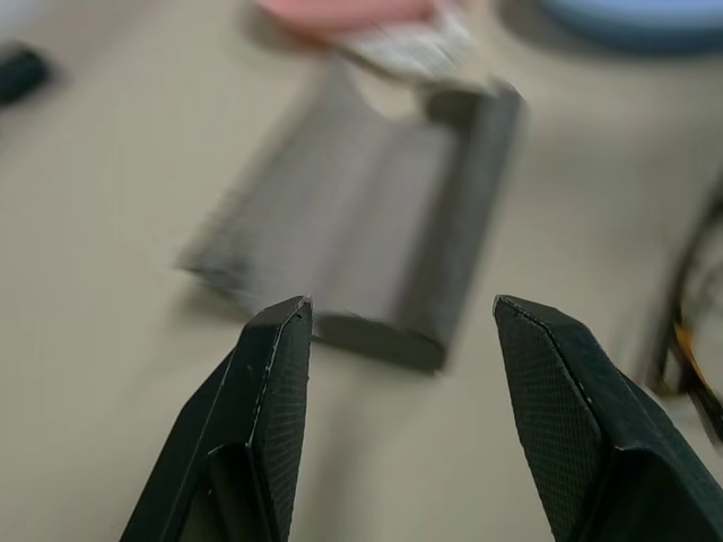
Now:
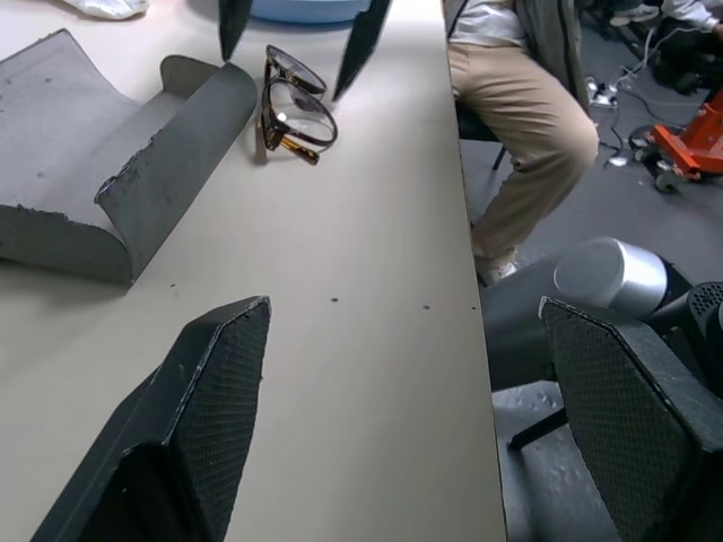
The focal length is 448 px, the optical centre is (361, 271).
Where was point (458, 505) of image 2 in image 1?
out of view
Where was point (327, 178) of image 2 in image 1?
out of view
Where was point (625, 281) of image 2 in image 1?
out of view
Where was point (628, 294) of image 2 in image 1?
out of view
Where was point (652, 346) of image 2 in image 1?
on the gripper
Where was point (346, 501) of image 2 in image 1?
out of view
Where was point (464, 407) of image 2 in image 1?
out of view
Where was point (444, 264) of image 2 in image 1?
out of view
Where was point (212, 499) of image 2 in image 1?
on the gripper
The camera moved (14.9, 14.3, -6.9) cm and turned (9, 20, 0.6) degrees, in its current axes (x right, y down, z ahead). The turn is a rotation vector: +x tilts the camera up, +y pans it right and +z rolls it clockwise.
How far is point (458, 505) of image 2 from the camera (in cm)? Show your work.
Match in image 1: out of view, so can't triangulate
Depth ≈ 13.0 cm
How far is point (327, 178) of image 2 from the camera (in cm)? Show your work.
Match in image 1: out of view, so can't triangulate
Depth ≈ 23.7 cm
